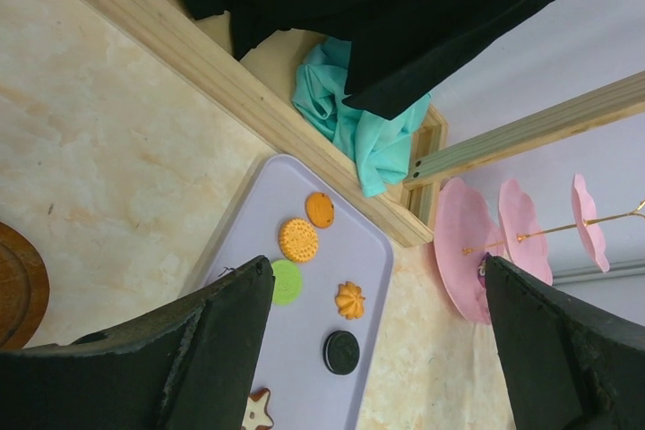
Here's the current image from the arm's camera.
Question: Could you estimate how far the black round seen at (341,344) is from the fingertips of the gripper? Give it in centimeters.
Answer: The black round seen at (341,344) is 30.3 centimeters away.

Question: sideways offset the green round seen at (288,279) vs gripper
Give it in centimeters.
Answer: Just about 9.2 centimeters left.

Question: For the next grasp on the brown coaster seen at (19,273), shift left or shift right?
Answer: I'm going with left.

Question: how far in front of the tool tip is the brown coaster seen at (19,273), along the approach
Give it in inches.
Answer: 1.9 inches from the fingertips.

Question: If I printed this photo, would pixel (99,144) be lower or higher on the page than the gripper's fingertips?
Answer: Pixel (99,144) is higher in the photo.

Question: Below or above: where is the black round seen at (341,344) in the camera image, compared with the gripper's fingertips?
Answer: In the camera image, the black round seen at (341,344) is below the gripper's fingertips.

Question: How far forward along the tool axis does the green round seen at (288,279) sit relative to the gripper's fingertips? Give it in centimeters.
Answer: 12.4 centimeters more.

